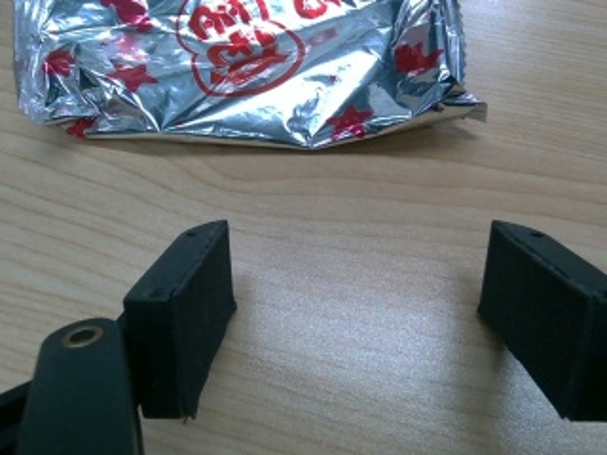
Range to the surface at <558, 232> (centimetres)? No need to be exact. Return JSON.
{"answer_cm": 11}
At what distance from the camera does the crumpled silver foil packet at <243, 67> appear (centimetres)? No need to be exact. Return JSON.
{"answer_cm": 14}
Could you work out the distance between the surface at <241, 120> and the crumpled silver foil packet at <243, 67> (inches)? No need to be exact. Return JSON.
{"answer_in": 1}
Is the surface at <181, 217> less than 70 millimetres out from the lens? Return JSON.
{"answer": false}
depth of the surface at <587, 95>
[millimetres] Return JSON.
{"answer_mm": 139}
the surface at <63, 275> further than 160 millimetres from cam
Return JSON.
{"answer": false}
